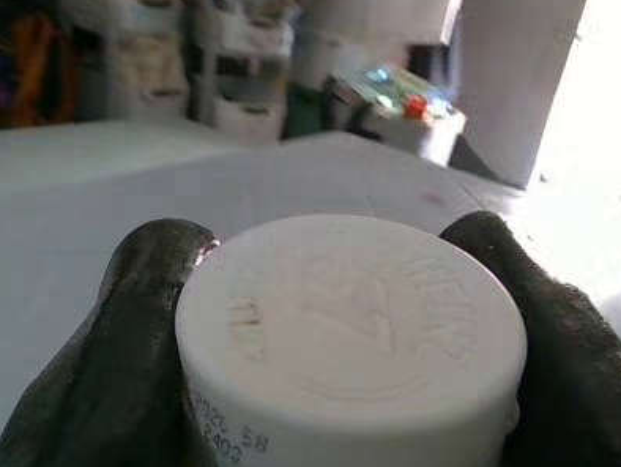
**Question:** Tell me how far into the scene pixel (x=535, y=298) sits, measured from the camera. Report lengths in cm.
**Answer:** The camera is 7.2 cm from pixel (x=535, y=298).

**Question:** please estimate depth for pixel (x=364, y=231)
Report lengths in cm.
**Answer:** Around 8.0 cm.

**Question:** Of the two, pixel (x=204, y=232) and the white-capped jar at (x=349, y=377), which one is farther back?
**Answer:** Probably pixel (x=204, y=232).

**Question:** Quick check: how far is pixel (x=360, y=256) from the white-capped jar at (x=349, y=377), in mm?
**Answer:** About 19 mm.

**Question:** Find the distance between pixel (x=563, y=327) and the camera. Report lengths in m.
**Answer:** Around 0.068 m.

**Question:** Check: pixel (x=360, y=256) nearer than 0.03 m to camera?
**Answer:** nope

